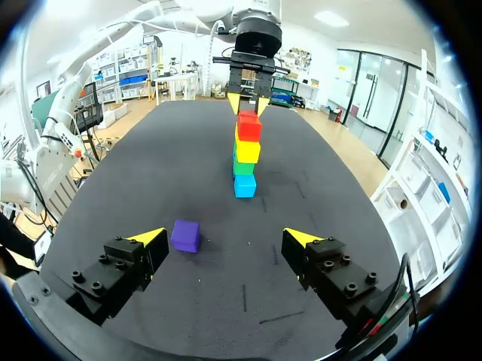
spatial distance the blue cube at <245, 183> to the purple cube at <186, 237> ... 12 centimeters
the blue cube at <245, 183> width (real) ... 3 centimeters
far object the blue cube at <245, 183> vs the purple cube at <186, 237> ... the blue cube
